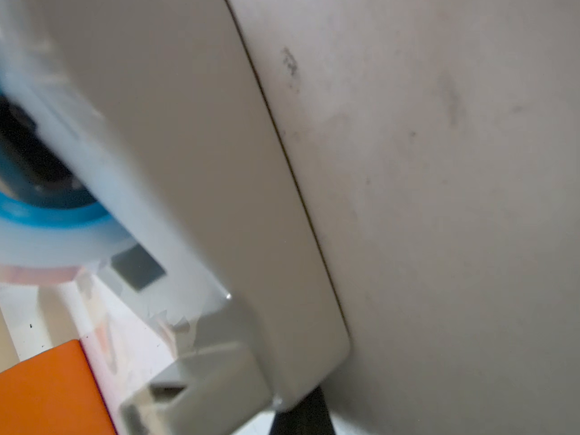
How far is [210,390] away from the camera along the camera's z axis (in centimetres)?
6.1

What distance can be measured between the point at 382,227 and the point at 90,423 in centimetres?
30.5

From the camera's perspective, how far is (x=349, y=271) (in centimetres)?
7.7

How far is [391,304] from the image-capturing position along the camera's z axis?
0.072m

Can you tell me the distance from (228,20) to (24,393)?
0.981 ft

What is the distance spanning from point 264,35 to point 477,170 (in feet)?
0.193

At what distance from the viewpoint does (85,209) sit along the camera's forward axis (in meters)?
0.065

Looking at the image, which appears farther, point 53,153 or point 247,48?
point 247,48

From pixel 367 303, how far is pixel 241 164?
0.148 feet

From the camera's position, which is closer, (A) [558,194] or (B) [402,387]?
(A) [558,194]

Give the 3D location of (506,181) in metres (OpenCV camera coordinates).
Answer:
(0.038, -0.006, 0.052)

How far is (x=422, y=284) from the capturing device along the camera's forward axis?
6.6 centimetres

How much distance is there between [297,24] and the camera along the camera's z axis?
7.1 centimetres

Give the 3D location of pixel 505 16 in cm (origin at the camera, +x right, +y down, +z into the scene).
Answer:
(3.5, -3.0, 4.8)

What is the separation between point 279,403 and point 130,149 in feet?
0.190

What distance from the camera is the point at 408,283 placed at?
68 millimetres

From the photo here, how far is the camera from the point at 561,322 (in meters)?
0.051

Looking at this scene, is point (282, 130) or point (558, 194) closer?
point (558, 194)

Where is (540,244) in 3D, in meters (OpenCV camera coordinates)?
(0.044, 0.004, 0.050)

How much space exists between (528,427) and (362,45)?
0.080m

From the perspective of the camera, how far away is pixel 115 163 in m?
0.057
